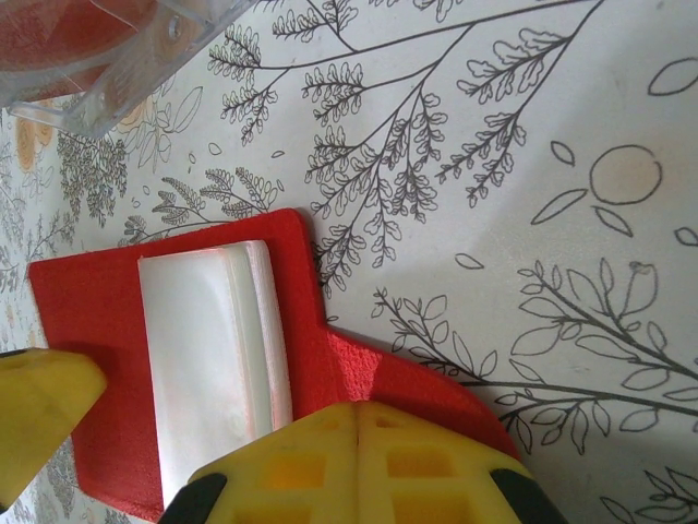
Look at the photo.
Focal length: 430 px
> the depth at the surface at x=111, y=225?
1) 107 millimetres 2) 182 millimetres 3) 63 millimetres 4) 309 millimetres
2
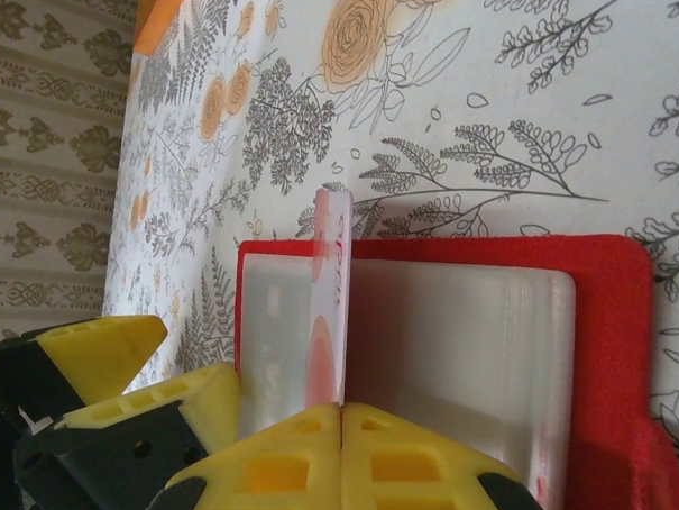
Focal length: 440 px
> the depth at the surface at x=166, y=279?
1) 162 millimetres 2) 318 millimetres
2
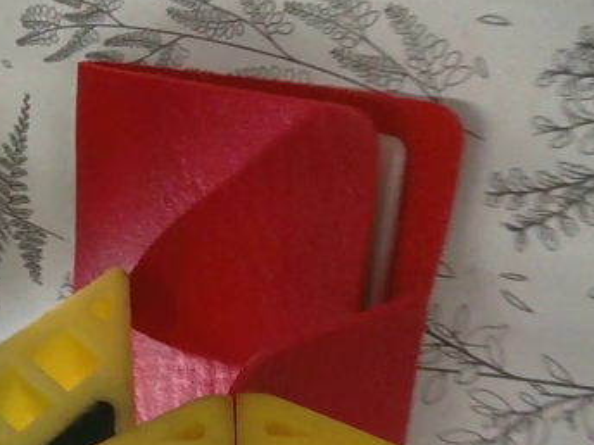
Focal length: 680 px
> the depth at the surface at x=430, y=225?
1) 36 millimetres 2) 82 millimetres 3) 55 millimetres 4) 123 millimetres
4
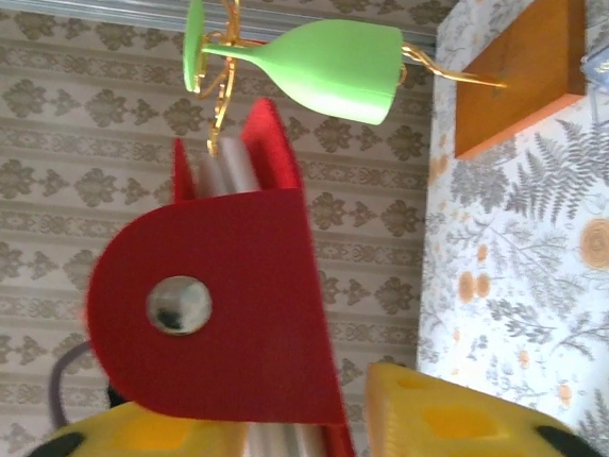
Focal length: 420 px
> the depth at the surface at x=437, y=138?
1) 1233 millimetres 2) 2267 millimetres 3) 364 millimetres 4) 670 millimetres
4
